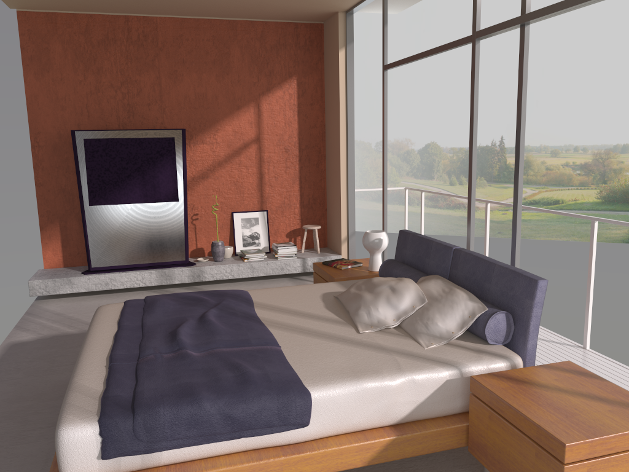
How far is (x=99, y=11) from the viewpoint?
6.11 meters

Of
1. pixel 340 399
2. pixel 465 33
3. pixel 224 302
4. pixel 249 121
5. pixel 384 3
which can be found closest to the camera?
pixel 340 399

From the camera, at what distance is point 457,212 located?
2283cm

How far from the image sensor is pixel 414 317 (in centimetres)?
317

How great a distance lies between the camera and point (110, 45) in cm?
622

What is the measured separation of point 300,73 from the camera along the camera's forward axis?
22.6 ft

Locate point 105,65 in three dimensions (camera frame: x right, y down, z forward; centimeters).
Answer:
(-240, -195, 624)

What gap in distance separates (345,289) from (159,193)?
3038mm

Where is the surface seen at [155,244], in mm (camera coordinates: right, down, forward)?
(-1820, 102, 6243)

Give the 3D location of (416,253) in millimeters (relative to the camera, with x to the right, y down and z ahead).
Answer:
(764, 131, 4072)

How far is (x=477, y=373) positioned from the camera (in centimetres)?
269

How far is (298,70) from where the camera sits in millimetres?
6873

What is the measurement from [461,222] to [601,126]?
20.5 ft

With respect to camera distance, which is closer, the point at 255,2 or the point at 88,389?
the point at 88,389

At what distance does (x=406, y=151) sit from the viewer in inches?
915

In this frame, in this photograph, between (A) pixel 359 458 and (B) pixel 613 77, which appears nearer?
(A) pixel 359 458

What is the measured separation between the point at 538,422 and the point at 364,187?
880 inches

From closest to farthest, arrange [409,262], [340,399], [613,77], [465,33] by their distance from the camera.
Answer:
[340,399]
[409,262]
[613,77]
[465,33]

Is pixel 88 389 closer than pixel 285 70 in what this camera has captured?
Yes

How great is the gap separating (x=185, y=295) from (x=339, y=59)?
3740mm

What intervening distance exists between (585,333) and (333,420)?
255 centimetres

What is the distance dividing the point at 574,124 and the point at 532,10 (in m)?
4.56

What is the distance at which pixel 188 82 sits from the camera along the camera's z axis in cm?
652
